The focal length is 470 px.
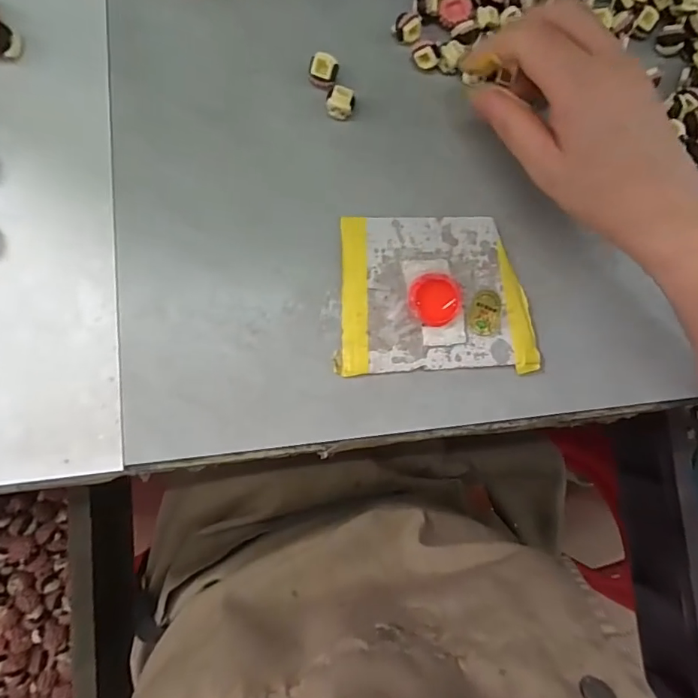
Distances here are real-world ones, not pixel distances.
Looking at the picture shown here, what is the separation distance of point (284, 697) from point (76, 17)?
353 millimetres

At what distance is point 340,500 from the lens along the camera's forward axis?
35.8cm

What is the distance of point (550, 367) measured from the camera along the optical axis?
0.270m

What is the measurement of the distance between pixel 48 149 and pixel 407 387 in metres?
0.232

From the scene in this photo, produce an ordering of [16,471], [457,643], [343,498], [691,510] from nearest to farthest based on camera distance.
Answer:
1. [457,643]
2. [16,471]
3. [343,498]
4. [691,510]

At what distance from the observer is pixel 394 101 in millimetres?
268

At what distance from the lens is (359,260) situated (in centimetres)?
26.5

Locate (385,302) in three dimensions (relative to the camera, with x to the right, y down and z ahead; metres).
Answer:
(0.022, -0.027, 0.264)

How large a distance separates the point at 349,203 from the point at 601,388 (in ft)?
0.618

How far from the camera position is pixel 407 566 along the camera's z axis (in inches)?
11.52

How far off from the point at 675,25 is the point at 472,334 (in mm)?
243

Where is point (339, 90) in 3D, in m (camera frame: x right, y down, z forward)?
(-0.005, -0.147, 0.260)

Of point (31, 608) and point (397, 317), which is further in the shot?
point (31, 608)

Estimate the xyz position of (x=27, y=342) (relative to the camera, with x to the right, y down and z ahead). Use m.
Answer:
(-0.163, -0.004, 0.254)

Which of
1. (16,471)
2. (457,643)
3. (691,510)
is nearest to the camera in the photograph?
(457,643)

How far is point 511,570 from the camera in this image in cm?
25.8

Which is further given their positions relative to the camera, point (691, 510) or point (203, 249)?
point (691, 510)

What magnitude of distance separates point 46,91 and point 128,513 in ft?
1.370

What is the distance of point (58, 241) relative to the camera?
254 millimetres

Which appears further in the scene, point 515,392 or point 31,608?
point 31,608

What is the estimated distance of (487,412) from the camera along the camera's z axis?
0.272 metres

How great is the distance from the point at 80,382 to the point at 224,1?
9.05 inches

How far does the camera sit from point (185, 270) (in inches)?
10.32
